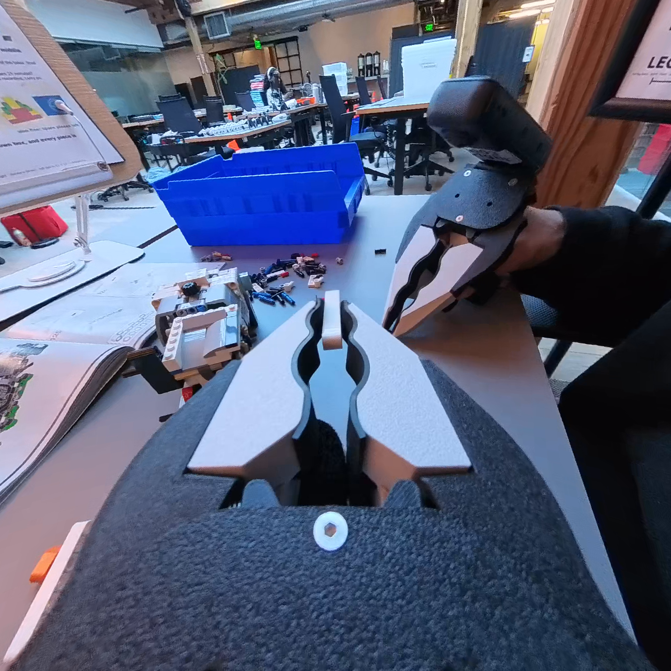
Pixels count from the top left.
Calculate the distance from the surface at <565, 176> to the surface at <394, 54>. Measure in m. No need to be exact. Use a full sentence. -> Between the surface at <565, 176> and the surface at <394, 54>, the distance is 5.16 m.
Which is further off, the surface at <263, 145> or the surface at <448, 418>? Use a full sentence. -> Comparing the surface at <263, 145> with the surface at <448, 418>, the object at greater depth is the surface at <263, 145>.
In this picture, how far from the camera is the surface at <565, 176>, in m? No need to be exact. Use a full sentence. -> The depth of the surface at <565, 176> is 0.60 m.
So is the surface at <394, 54> further from the camera than 2 m, would you say? Return a boolean. -> true
What's the camera's distance to the surface at <584, 486>, in m? No need to be exact. Use a full sentence. -> The camera's distance to the surface at <584, 486> comes out to 0.17 m.
Give the depth of the surface at <302, 121> relative to the camera. Measure in m. No need to be exact. Use a full sentence. -> The depth of the surface at <302, 121> is 4.09 m.
